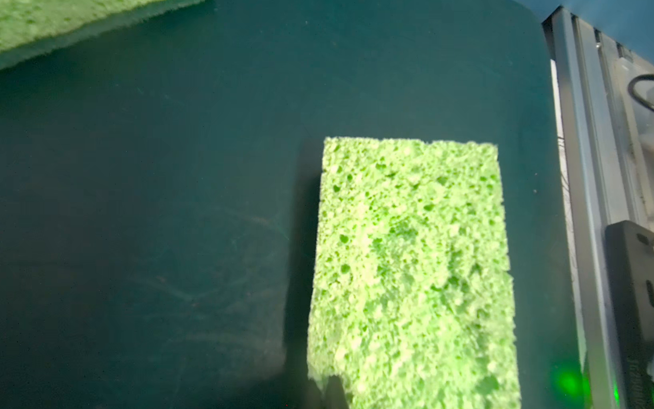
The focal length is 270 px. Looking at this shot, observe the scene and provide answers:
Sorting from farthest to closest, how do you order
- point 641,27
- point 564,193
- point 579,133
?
point 641,27 → point 579,133 → point 564,193

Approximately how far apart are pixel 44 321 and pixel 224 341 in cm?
5.5

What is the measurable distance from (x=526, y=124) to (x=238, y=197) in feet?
0.651

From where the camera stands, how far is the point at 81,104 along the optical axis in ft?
0.356

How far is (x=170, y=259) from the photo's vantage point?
0.317ft

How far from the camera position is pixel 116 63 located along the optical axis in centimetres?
12.0

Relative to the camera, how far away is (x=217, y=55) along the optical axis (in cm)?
13.8

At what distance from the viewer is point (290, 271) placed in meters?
0.108

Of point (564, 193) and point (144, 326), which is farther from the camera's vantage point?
point (564, 193)

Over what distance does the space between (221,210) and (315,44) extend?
106mm

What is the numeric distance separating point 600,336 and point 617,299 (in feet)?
0.091

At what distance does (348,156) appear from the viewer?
4.46 inches

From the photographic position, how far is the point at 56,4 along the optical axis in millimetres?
104

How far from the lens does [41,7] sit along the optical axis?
4.00 inches

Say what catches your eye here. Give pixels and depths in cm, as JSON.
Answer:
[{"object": "green sponge", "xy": [411, 270], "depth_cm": 9.6}]

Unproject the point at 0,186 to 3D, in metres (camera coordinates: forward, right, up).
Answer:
(0.090, -0.111, 0.006)

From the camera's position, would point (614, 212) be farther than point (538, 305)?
Yes

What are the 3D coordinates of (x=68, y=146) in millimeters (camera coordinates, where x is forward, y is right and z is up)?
(101, -97, 20)
